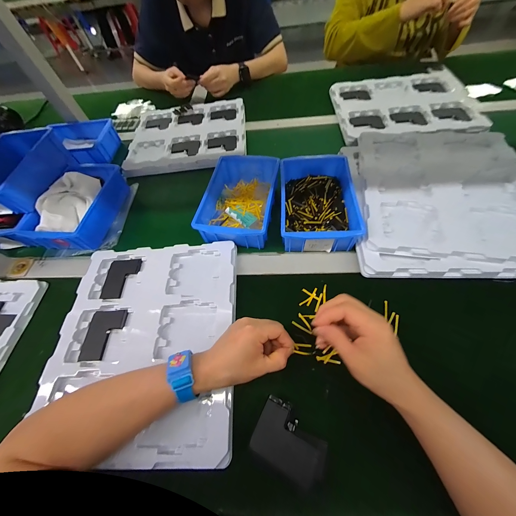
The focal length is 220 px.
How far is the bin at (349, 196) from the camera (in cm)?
43.0
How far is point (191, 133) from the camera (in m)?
0.621
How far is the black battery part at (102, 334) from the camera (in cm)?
36.0
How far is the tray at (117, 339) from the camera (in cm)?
34.6
